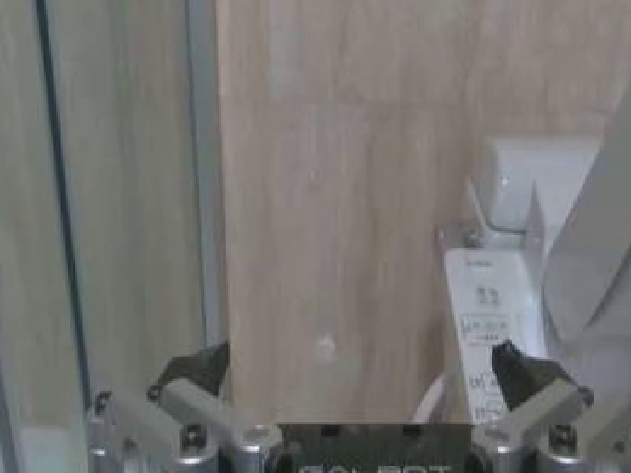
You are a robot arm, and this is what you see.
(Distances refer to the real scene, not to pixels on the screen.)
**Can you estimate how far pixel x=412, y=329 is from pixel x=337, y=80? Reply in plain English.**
Looks like 293 mm.

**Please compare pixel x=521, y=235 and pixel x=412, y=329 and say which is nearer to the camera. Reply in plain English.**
Pixel x=521, y=235.

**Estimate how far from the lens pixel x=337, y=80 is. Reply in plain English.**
Roughly 743 mm from the viewpoint.

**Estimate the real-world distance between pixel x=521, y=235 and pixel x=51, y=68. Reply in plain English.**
Roughly 474 mm in a straight line.

